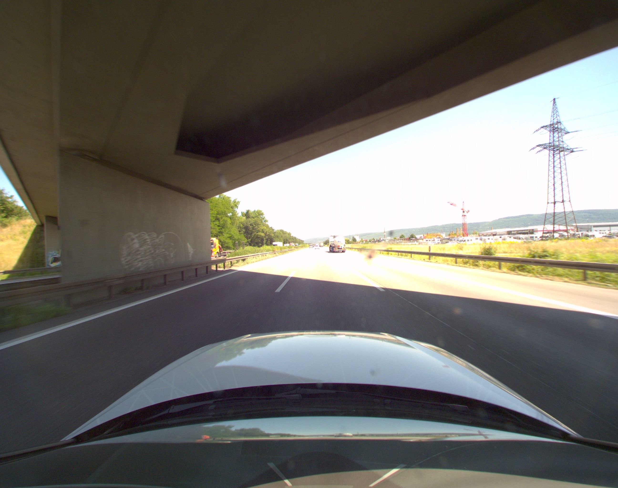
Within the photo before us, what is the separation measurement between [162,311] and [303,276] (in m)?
6.56

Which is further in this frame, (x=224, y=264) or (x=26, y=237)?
(x=26, y=237)

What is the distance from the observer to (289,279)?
1024cm

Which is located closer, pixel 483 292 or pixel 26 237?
pixel 483 292

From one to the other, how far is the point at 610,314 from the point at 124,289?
13.8 meters

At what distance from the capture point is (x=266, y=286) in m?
8.64

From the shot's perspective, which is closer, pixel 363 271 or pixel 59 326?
pixel 59 326

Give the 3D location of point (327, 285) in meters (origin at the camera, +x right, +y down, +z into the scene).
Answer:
(0.53, 1.56, 8.50)

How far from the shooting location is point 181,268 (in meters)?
10.9

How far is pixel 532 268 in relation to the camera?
43.1 feet

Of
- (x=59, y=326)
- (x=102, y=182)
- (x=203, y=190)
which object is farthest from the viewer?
(x=203, y=190)

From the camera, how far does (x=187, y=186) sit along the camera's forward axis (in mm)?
12513

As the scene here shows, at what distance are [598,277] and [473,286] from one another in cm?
638

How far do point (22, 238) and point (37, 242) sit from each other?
1537 mm

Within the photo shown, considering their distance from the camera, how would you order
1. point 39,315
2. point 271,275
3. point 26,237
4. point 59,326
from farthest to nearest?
point 26,237 > point 271,275 > point 39,315 > point 59,326

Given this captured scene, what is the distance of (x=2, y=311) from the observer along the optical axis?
14.5 feet

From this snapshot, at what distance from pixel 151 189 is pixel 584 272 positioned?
19672 millimetres

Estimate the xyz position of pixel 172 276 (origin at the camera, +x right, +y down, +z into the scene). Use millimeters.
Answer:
(-7091, 1694, 11655)

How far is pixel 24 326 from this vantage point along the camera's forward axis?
444 cm

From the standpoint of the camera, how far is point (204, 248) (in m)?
15.0

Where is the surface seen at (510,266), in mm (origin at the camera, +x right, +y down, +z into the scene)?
(12519, 1471, 14665)

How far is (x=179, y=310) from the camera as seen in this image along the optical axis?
5458mm

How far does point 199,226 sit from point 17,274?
2256cm
